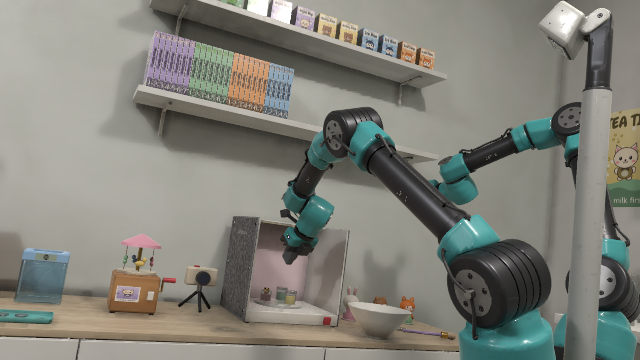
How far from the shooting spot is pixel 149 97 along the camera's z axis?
5.024ft

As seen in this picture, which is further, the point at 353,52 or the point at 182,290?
the point at 353,52

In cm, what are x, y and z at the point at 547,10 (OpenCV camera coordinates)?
(112.0, -83.5, 248.3)

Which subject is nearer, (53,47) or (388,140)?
(388,140)

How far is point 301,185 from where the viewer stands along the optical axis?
1367 mm

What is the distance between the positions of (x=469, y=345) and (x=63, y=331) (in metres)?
0.834

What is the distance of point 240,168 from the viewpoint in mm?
1773

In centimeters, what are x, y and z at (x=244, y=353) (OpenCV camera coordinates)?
(-18.4, 42.2, 122.6)

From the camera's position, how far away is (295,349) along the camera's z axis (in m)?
1.283

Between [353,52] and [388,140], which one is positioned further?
[353,52]

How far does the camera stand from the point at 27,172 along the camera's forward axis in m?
1.493

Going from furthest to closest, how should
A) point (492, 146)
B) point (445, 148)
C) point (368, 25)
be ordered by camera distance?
1. point (445, 148)
2. point (368, 25)
3. point (492, 146)

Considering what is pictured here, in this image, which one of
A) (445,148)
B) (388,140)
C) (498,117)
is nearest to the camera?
(388,140)

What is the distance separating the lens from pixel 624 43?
7.286ft

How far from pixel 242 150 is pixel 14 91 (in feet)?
2.330

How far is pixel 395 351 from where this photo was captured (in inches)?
55.54

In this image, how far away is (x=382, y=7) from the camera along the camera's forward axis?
2.065 m

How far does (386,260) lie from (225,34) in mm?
1052

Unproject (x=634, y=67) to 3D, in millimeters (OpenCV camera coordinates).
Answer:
(1347, -482, 2160)

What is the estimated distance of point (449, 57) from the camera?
2202 mm

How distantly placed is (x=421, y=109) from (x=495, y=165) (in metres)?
0.463

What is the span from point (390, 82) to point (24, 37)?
1.297 metres

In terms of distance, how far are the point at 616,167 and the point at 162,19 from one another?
1.916 metres
